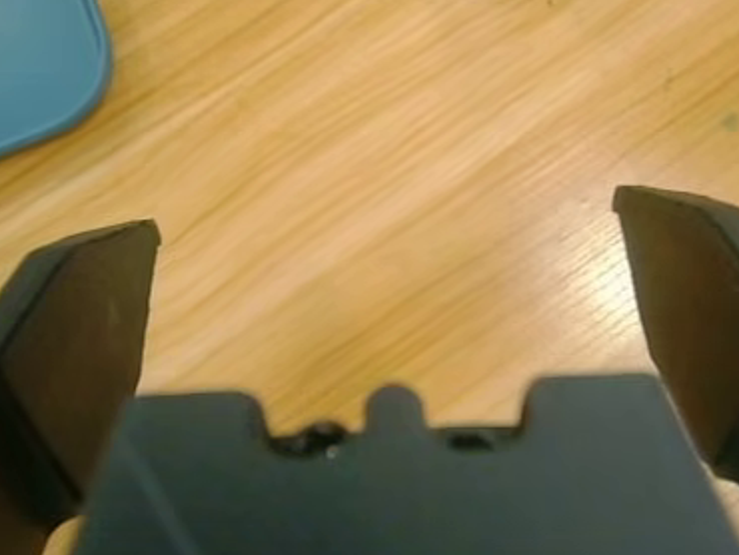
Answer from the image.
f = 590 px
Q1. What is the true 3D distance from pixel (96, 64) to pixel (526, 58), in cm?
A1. 18.4cm

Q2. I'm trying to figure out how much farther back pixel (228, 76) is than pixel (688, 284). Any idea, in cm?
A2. 16.1cm

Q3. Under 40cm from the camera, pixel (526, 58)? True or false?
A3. true

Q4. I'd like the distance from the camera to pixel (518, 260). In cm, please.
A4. 24.5cm

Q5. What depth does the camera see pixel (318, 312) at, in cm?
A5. 24.4cm

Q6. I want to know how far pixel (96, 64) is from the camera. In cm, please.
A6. 25.3cm

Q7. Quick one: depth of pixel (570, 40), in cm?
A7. 25.4cm

